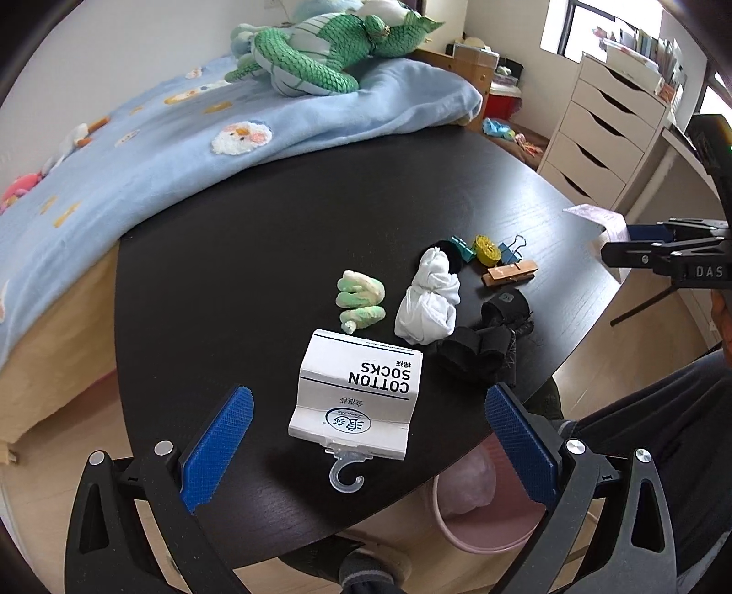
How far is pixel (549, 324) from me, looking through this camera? Roughly 213 mm.
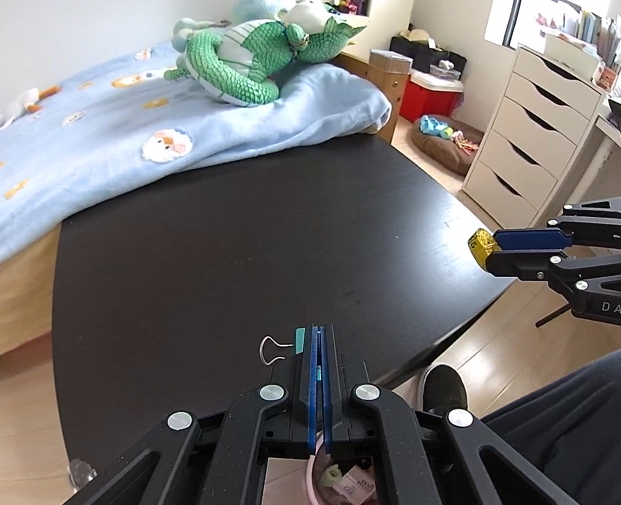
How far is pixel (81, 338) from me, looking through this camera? Roughly 233 mm.
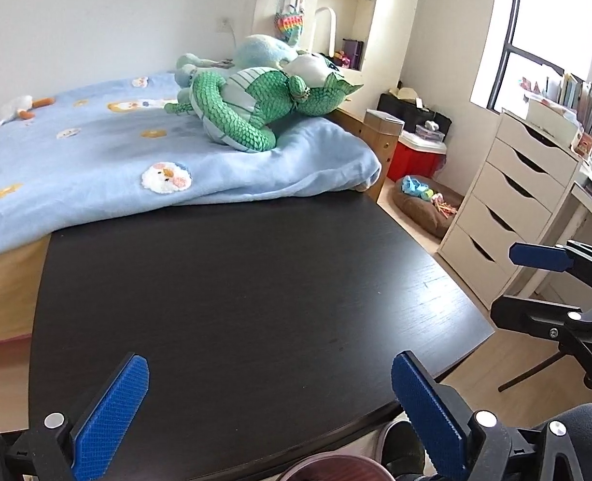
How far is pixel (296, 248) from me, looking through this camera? Roughly 423 mm.
